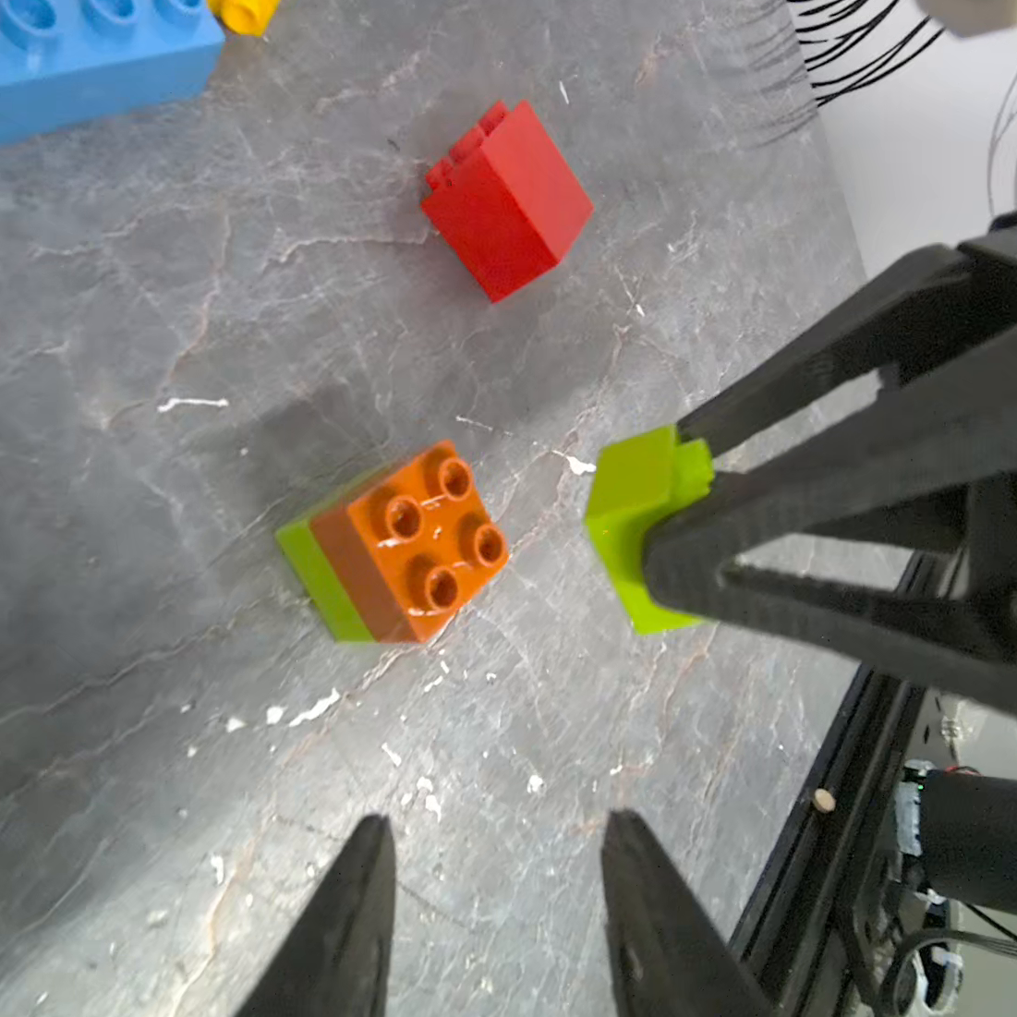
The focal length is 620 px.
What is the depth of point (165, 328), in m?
0.143
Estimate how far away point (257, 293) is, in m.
0.159
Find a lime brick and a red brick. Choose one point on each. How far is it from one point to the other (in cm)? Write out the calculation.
Lime brick: at (630, 519), depth ≈ 13.0 cm
Red brick: at (510, 203), depth ≈ 18.5 cm
Gap in the image plane ≈ 8.9 cm
Depth gap = 18.5 − 13.0 = 5.5 cm
Total distance = √(gap in the image plane² + depth gap²) = √(8.9² + 5.5²) = 10.5 cm
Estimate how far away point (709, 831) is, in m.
0.252
